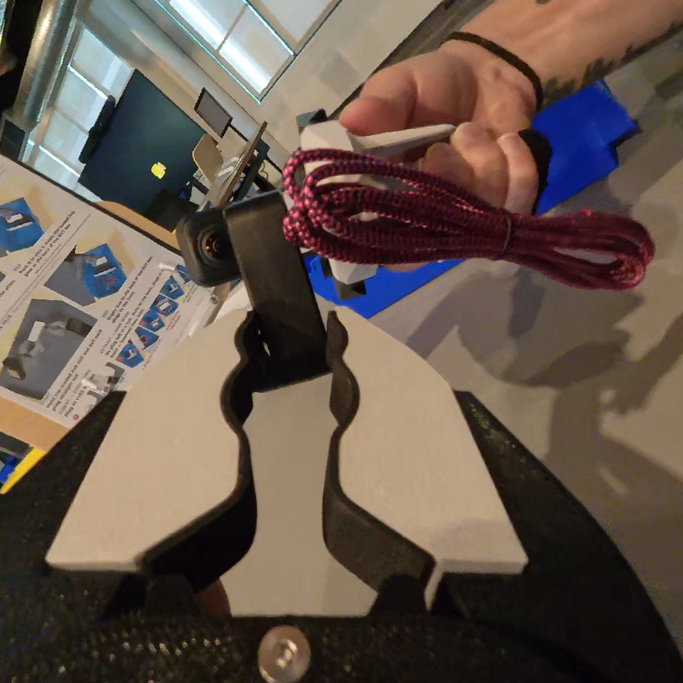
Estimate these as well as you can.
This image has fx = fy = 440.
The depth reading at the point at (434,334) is 41.3 centimetres.
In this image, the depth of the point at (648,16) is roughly 25.4 centimetres.
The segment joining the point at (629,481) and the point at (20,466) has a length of 197.7 centimetres.
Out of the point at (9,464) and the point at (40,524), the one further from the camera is the point at (9,464).
